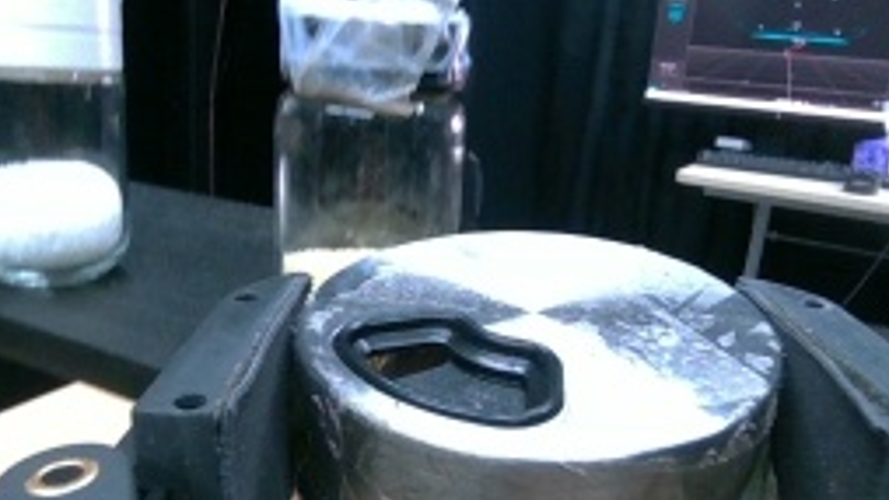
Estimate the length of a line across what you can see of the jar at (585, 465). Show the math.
True size ≈ 4.8 cm
Opposite edges: (299, 465), (764, 465)
Size in the image = 764 − 299 = 465 px
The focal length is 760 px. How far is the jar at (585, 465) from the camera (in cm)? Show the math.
Distance from the camera = focal length × true size / size in the image = 760 × 4.8 / 465 = 7.8 cm
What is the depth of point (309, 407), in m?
0.08
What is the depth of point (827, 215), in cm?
174.0
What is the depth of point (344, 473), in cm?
7.5
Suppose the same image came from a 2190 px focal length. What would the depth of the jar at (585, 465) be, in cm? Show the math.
Distance from the camera = focal length × true size / size in the image = 2190 × 4.8 / 465 = 22.6 cm
